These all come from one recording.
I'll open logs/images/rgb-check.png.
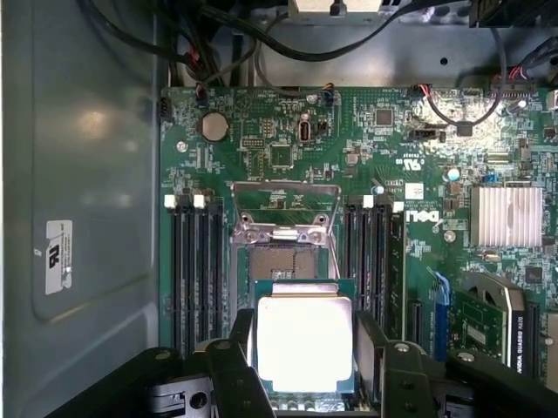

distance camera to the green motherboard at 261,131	25 cm
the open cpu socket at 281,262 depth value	24 cm
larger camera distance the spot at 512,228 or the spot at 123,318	the spot at 512,228
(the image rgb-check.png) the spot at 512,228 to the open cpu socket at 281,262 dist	16 cm
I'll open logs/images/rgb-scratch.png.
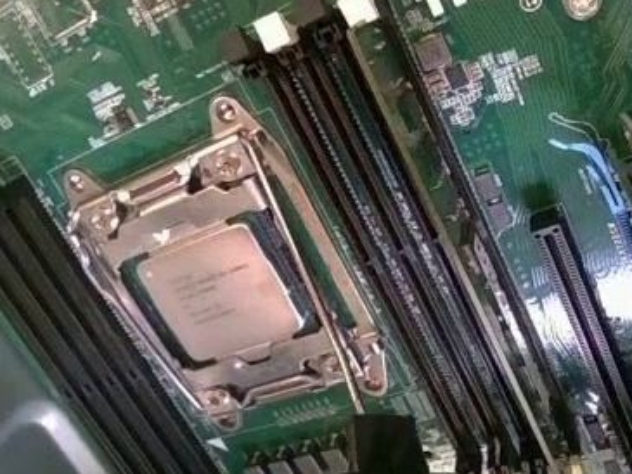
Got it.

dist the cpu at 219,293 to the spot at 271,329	2 cm
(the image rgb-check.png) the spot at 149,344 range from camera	25 cm
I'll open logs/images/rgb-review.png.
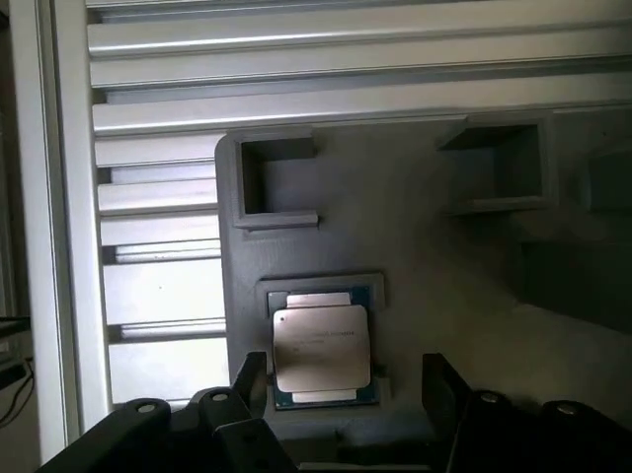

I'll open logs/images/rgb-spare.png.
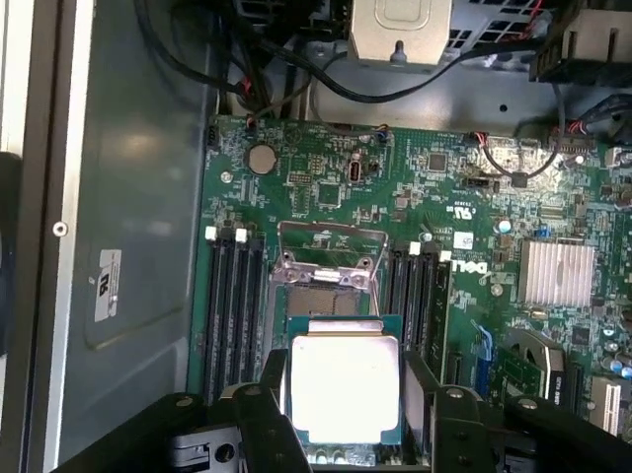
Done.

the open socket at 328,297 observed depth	27 cm
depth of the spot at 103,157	16 cm
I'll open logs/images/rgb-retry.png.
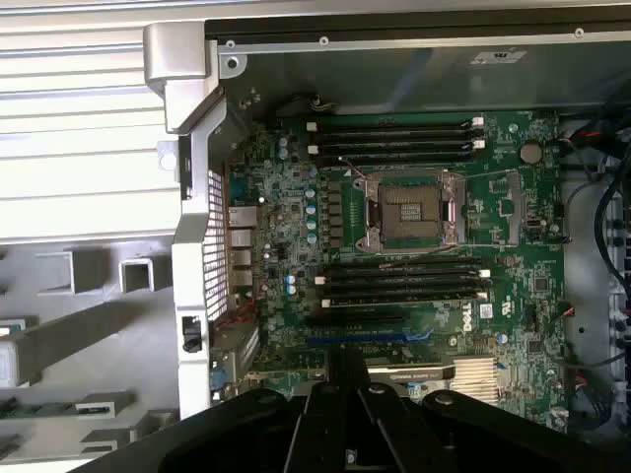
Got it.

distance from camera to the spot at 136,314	37 cm
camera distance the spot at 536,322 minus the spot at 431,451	29 cm
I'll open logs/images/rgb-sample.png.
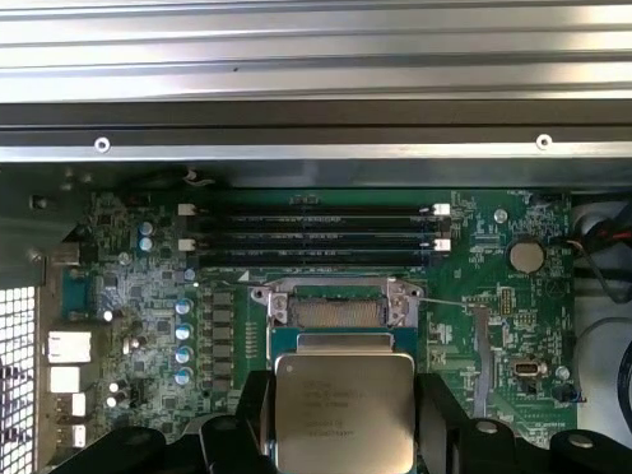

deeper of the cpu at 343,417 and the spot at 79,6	the spot at 79,6
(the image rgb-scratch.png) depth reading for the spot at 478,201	18 cm
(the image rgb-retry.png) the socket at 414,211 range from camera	36 cm
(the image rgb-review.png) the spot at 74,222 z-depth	19 cm
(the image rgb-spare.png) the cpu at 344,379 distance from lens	13 cm
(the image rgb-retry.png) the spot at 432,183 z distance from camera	36 cm
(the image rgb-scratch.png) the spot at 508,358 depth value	20 cm
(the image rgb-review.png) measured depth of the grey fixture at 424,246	19 cm
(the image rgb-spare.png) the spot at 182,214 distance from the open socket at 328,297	11 cm
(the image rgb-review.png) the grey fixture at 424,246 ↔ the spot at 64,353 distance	18 cm
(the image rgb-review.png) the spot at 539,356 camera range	19 cm
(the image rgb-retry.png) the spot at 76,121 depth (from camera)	37 cm
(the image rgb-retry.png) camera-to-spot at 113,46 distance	37 cm
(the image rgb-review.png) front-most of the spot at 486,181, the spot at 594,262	the spot at 594,262
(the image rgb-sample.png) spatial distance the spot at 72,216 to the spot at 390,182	18 cm
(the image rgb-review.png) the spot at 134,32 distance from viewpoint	19 cm
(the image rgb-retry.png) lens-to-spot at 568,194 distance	37 cm
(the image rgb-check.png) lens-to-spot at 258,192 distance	25 cm
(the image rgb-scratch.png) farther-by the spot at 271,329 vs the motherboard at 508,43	5 cm
